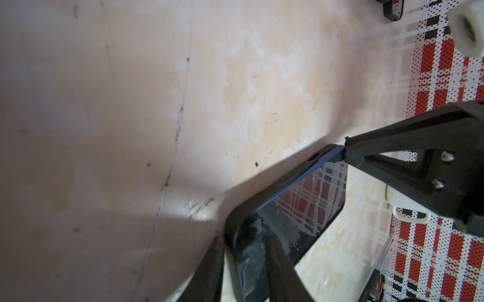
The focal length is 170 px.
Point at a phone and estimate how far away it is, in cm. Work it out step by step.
Location: (295, 209)
Edges: (231, 275), (344, 146)
Size in the image = √((344 - 231)² + (275 - 146)²) = 171 px
Actual size ≈ 13.8 cm
Depth = focal length · actual size / size in the image = 170 · 13.8 / 171 = 13.7 cm
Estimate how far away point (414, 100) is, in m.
0.496
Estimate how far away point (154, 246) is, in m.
0.077
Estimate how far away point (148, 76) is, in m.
0.067
